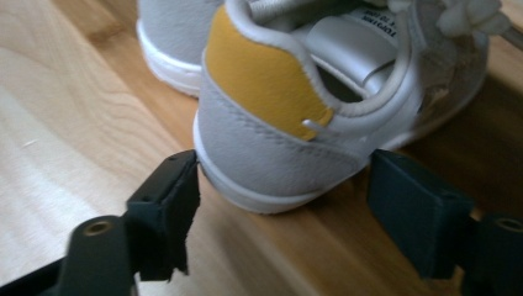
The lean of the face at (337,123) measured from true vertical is 32 deg.
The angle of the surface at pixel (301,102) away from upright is 36 deg.
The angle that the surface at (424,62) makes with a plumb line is 47 deg.
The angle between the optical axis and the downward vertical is 26 deg.
